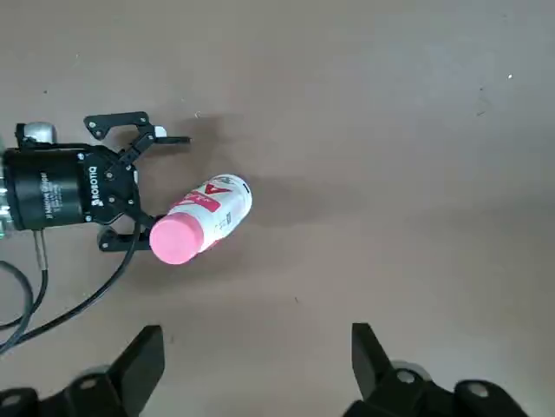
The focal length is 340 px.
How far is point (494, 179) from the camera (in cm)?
42.3
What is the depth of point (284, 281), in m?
0.479
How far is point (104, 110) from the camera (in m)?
0.446
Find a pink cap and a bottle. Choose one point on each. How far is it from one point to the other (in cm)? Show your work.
Pink cap: pixel (176, 236), depth ≈ 25.6 cm
Bottle: pixel (209, 213), depth ≈ 29.1 cm
Difference across the image ≈ 2.5 cm
Depth difference = 29.1 - 25.6 = 3.5 cm
Total distance = √(difference across the image² + depth difference²) = √(2.5² + 3.5²) = 4.3 cm
